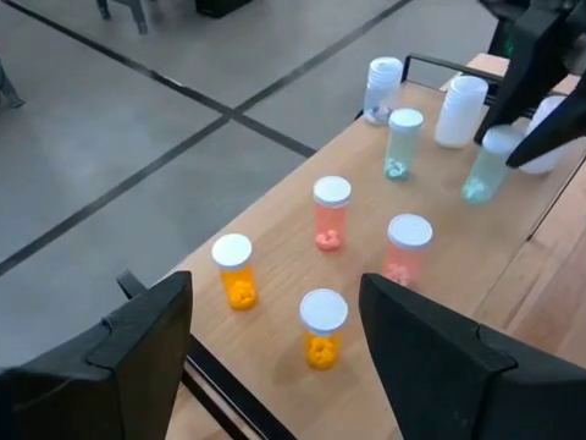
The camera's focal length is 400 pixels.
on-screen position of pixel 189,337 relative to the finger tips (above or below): below
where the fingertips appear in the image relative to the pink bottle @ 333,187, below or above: below
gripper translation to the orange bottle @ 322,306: 0.032 m right, 0.066 m down, 0.099 m forward
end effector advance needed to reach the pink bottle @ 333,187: 0.181 m
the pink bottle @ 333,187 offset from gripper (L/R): 0.051 m right
